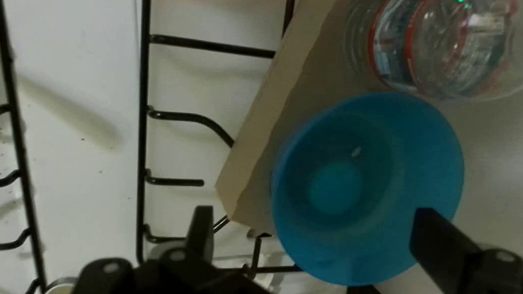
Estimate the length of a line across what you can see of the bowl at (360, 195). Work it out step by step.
Real span ≈ 13.2 cm
Opposite edges: (298, 265), (433, 107)
Apparent span = √((433 − 298)² + (265 − 107)²) = 208 px
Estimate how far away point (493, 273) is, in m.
0.10
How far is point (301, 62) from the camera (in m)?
0.25
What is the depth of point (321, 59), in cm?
24.3
